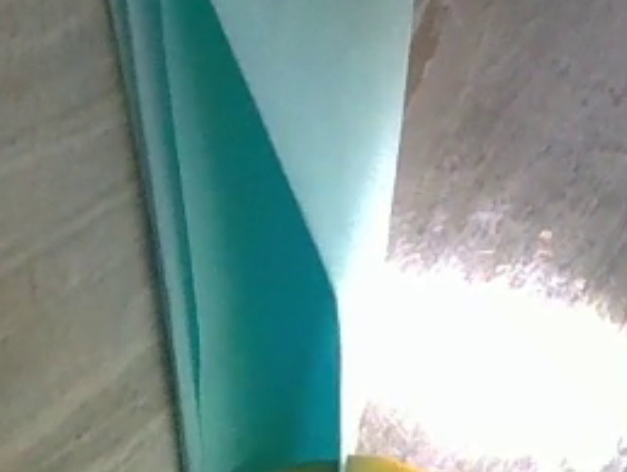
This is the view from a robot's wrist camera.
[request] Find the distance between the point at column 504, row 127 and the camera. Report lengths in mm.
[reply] Around 129 mm
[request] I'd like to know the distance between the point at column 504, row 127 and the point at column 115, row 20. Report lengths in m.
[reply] Around 0.077 m
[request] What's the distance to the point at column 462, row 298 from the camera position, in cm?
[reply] Around 13.2 cm
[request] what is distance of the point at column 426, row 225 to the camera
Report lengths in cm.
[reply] Around 11.5 cm
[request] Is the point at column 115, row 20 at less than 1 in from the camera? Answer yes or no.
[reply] No
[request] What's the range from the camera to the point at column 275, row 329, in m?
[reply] Around 0.085 m
